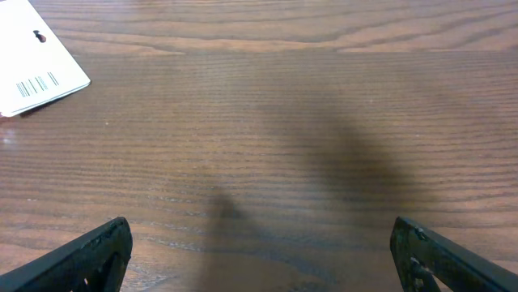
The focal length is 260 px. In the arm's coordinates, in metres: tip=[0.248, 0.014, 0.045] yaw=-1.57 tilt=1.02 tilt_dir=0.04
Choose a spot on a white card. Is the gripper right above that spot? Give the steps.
White card: at (42, 74)
Where the gripper would land: (263, 268)
Error right in the picture ≈ -0.192 m
Error up in the picture ≈ 0.154 m
Picture right, in the arm's axes = (cos(yaw), sin(yaw)) = (cos(-1.57), sin(-1.57)) = (0.001, -1.000)
Picture up, in the arm's axes = (-sin(yaw), cos(yaw)) = (1.000, 0.001)
Move = error right · picture right + error up · picture up = -0.192 · (0.001, -1.000) + 0.154 · (1.000, 0.001) = (0.154, 0.192) m
Goal = tip + move = (0.248, 0.014) + (0.154, 0.192) = (0.402, 0.206) m
Distance to move = √(0.154² + 0.192²) = 0.246 m
Lined up (within 0.02 m)? 0.246 ≥ 0.02, so no
